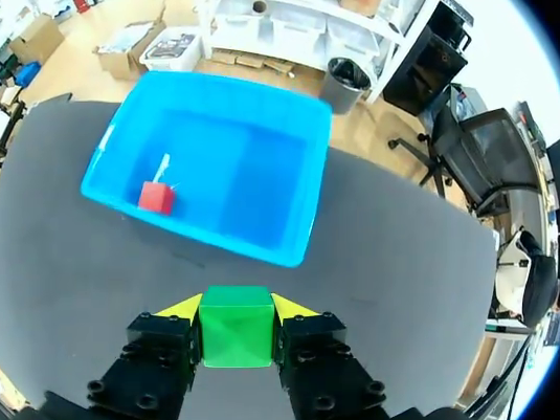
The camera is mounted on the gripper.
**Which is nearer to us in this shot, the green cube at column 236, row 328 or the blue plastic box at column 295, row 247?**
the green cube

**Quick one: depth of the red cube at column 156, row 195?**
around 20.2cm

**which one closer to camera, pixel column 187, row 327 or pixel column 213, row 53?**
pixel column 187, row 327

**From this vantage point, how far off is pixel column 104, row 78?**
around 102.5cm

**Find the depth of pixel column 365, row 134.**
around 118.1cm

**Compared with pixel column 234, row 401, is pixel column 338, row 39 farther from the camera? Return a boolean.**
true

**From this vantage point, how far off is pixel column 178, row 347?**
around 6.4cm

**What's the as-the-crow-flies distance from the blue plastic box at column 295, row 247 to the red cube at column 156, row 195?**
around 14.9cm

